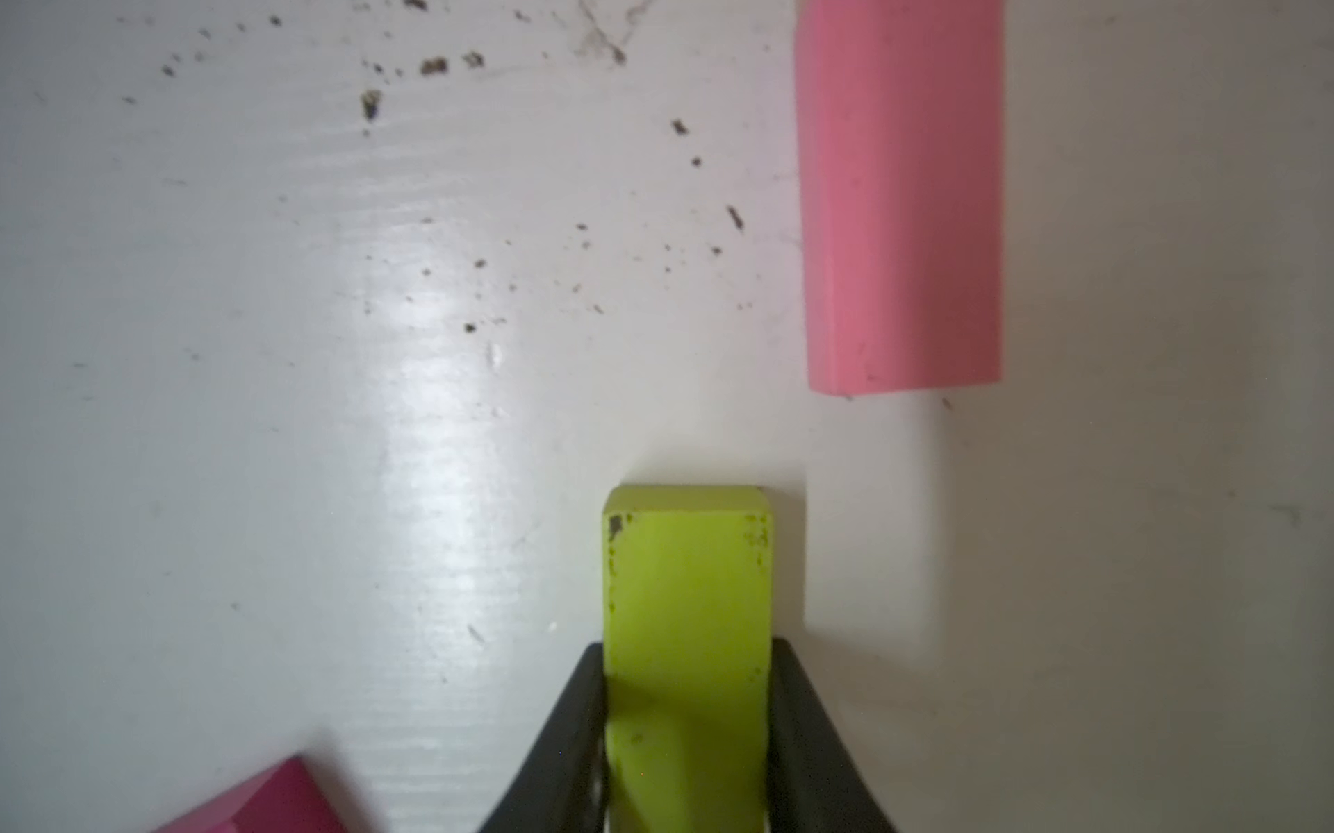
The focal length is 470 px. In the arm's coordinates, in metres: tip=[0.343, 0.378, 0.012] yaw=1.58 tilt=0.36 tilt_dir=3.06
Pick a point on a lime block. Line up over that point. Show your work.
Lime block: at (687, 577)
Going straight down, the gripper lands at: (676, 676)
Gap right in the picture ≈ 0.001 m
Gap up in the picture ≈ 0.026 m
Picture right, in the arm's axes = (cos(yaw), sin(yaw)) = (cos(1.58), sin(1.58)) = (-0.009, 1.000)
Picture up, in the arm's axes = (-sin(yaw), cos(yaw)) = (-1.000, -0.009)
Move = gap right * picture right + gap up * picture up = 0.001 * (-0.009, 1.000) + 0.026 * (-1.000, -0.009) = (-0.026, 0.001) m
New position = tip + move = (0.343, 0.378) + (-0.026, 0.001) = (0.317, 0.379) m
Length of the move = sqrt((-0.026)^2 + 0.001^2) = 0.026 m
Lined up already (within 0.02 m)? 0.026 >= 0.02, so no
